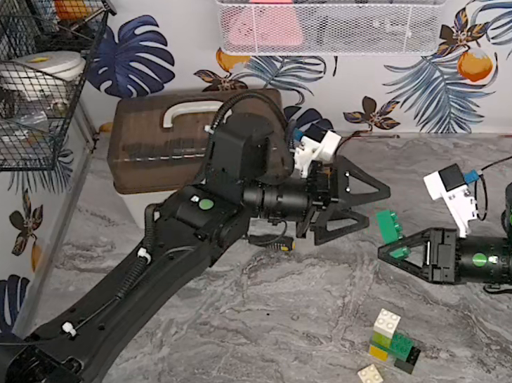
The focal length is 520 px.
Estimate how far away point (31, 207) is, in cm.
104.7
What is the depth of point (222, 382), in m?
0.878
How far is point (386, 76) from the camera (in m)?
1.143
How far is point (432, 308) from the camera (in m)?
0.959
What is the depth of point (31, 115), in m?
0.861
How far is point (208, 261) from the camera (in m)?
0.566
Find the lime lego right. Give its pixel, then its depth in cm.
(401, 345), 85.4 cm
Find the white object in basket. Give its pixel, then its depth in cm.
(50, 73), 81.3 cm
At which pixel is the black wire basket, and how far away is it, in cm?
(10, 86), 82.1 cm
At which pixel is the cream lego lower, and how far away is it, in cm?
(370, 377), 86.0 cm
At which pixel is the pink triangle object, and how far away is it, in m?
(270, 14), 0.934 m
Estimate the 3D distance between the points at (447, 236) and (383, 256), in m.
0.092
